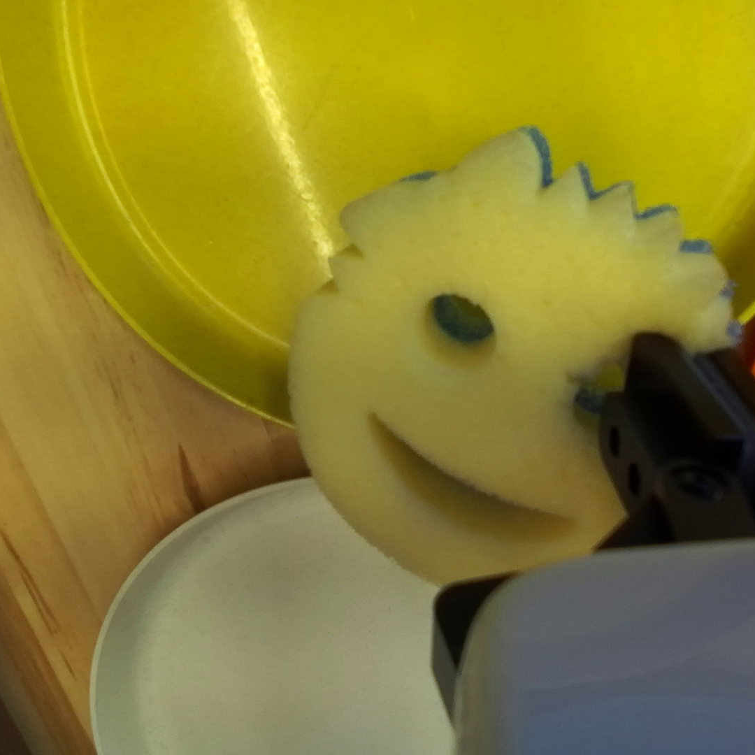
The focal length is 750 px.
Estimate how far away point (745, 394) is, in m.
0.128
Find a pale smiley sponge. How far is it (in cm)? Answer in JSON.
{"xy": [506, 273], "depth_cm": 15.1}
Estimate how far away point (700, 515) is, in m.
0.105
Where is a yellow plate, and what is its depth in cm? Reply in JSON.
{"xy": [217, 116], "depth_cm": 23.9}
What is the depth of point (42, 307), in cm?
27.7
